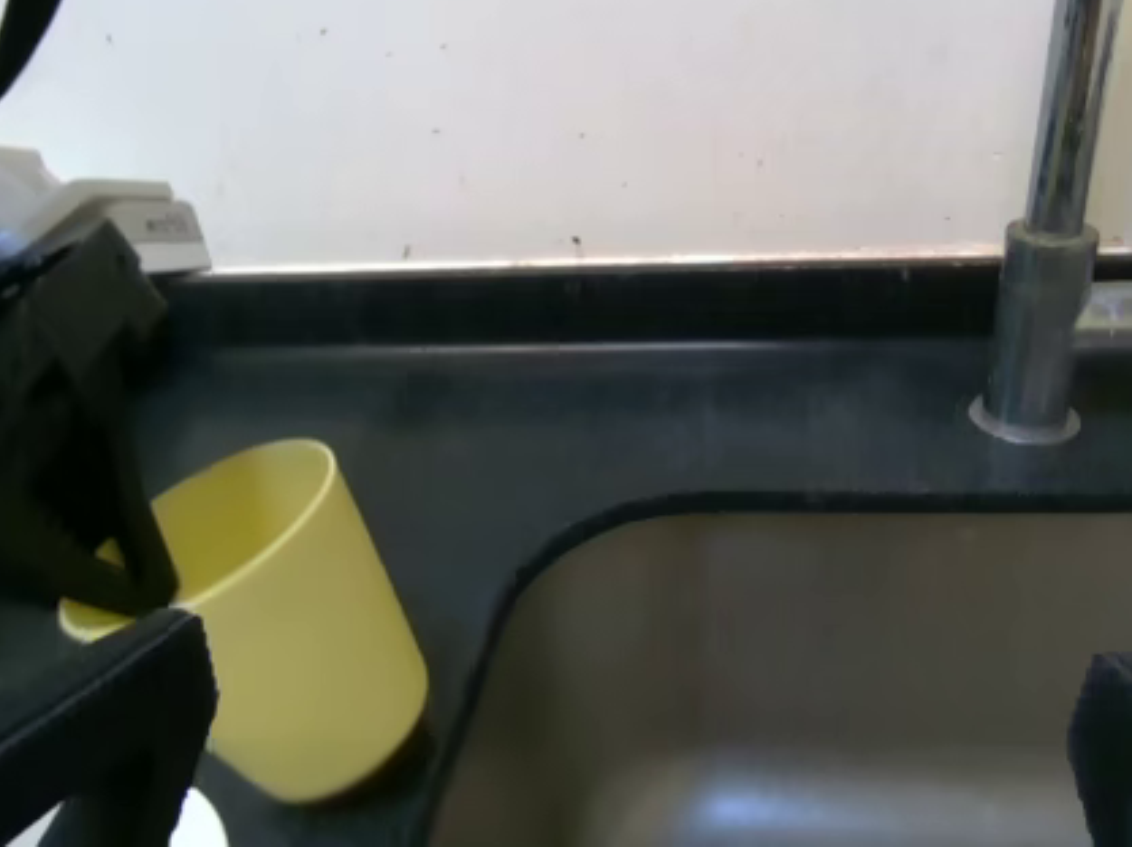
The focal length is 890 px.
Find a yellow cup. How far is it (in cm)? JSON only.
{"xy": [316, 658], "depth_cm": 23.6}
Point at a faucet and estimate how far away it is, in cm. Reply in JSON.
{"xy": [1065, 316], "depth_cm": 37.5}
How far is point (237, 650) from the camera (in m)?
0.22
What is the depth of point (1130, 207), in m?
0.47
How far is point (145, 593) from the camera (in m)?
0.24
